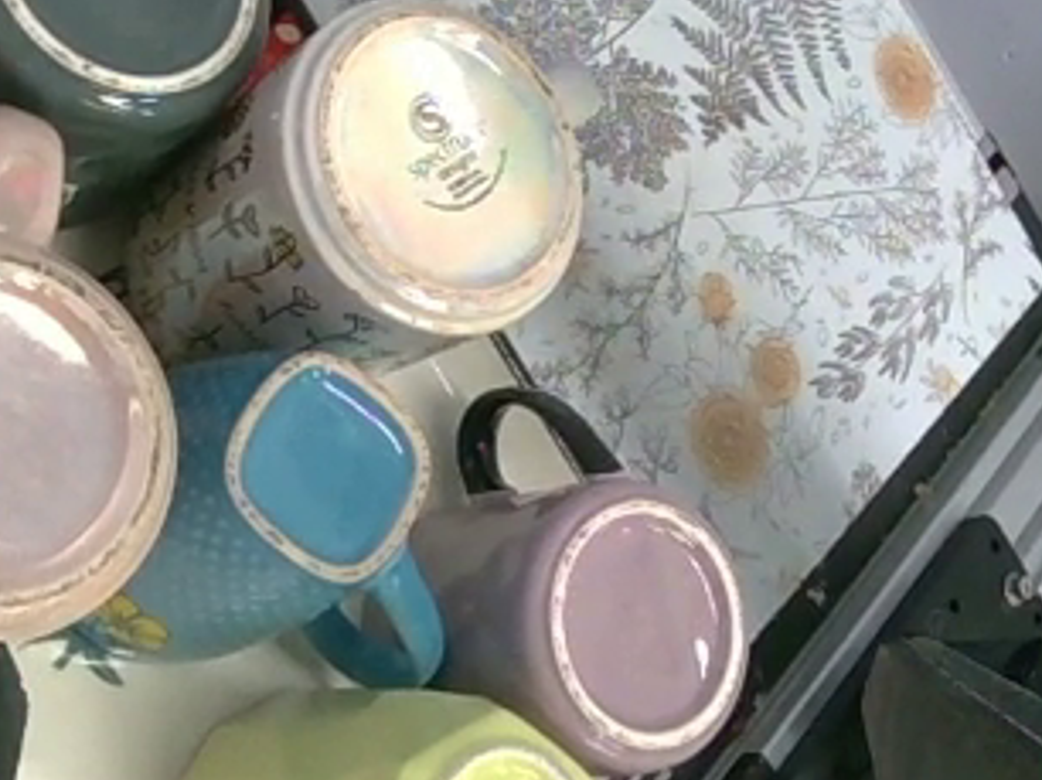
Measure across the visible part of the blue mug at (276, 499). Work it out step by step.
Physical size: about 7.1 cm
Edge pixels: (261, 643), (293, 355)
Size in pixels = sqrt((293 - 261)^2 + (643 - 355)^2) = 290 px
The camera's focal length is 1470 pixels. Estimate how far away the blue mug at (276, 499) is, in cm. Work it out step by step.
Depth = focal length * physical size / size in pixels = 1470 * 7.1 / 290 = 36.0 cm
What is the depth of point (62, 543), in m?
0.296
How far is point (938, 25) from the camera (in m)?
0.696
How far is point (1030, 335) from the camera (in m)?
0.708
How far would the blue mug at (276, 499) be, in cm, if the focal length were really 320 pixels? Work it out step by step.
Depth = focal length * physical size / size in pixels = 320 * 7.1 / 290 = 7.8 cm
